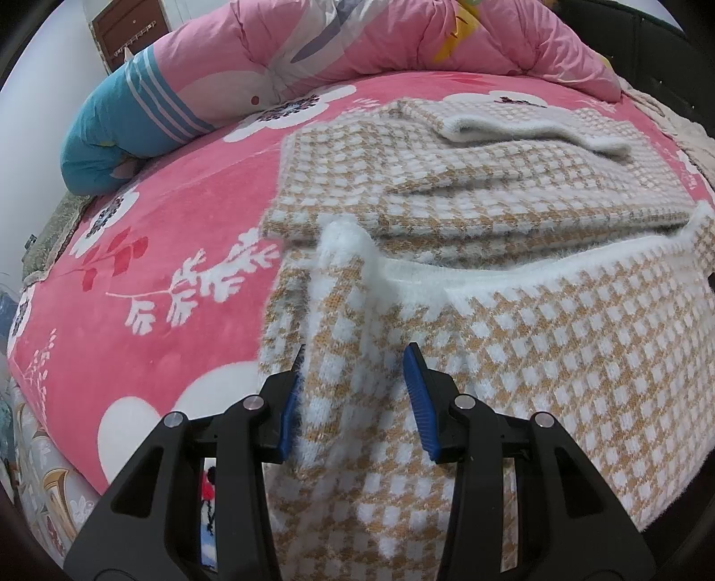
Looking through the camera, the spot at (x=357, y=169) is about 17 centimeters away.
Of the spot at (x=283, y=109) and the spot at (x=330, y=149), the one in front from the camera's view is the spot at (x=330, y=149).
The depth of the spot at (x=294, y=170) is 17 centimeters.
